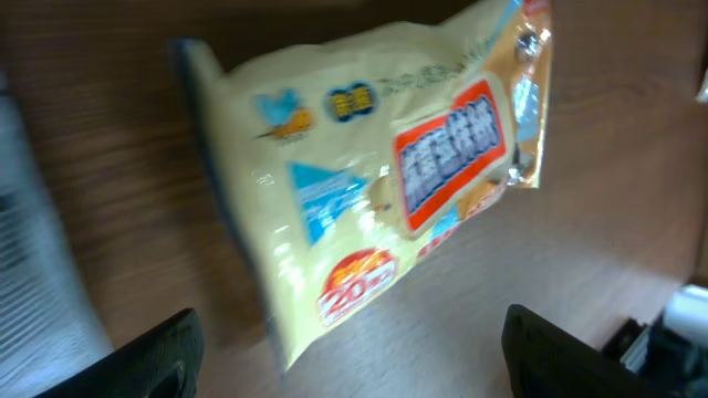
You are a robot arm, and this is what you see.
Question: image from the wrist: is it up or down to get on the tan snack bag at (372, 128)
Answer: Up.

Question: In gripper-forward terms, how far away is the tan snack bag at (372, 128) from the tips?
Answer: Approximately 59 millimetres.

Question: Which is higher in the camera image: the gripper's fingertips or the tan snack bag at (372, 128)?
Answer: The tan snack bag at (372, 128).

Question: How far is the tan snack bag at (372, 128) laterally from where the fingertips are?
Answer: 7 millimetres to the right.

